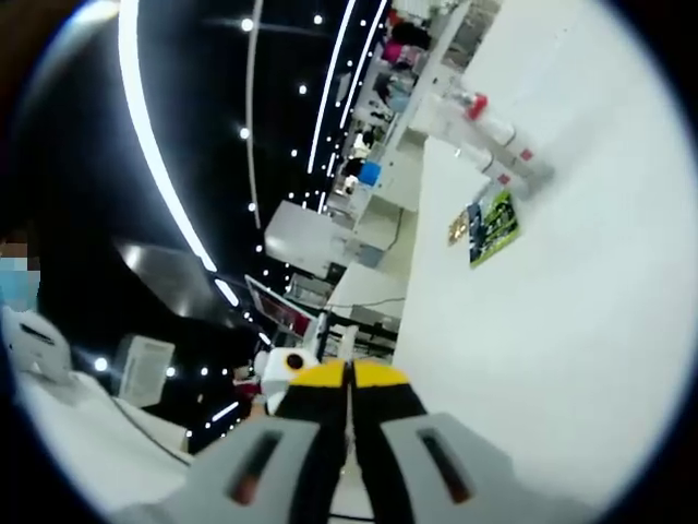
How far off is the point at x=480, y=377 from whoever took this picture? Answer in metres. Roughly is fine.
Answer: 0.2 meters
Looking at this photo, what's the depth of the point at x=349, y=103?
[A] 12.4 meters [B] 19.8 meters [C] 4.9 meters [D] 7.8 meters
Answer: [C] 4.9 meters
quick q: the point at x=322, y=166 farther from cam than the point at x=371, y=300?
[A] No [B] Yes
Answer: [B] Yes
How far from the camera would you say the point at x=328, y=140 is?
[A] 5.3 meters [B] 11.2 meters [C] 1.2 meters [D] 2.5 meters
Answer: [A] 5.3 meters
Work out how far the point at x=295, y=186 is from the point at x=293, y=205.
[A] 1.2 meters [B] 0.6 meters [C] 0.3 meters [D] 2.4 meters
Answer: [B] 0.6 meters
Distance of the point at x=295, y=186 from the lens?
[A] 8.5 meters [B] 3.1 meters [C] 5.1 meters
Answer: [C] 5.1 meters
